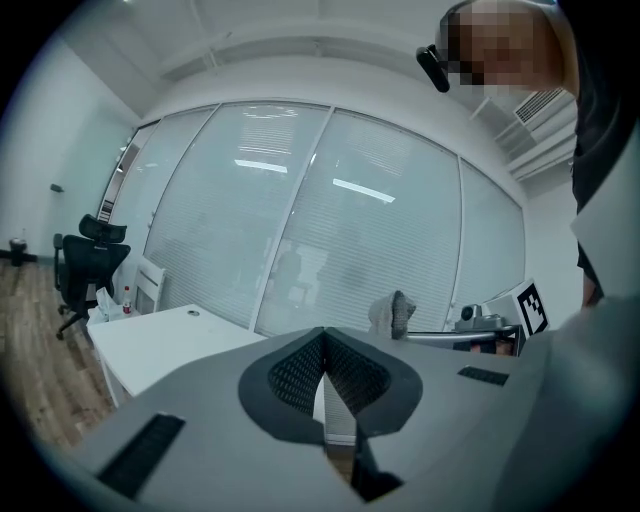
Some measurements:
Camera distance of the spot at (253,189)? Around 30.7 inches.
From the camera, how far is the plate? I can't answer that: there isn't a plate in the photo.
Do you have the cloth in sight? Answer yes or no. Yes.
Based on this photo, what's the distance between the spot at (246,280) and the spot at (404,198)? It comes to 39.2 inches.
